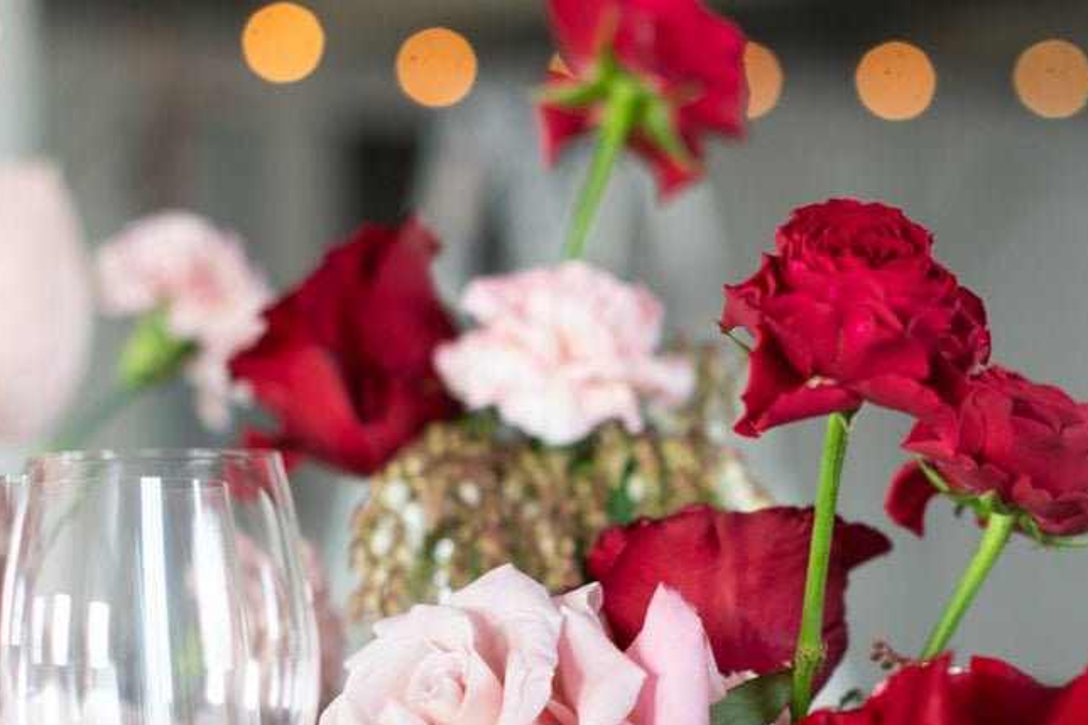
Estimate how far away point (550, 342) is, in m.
1.217
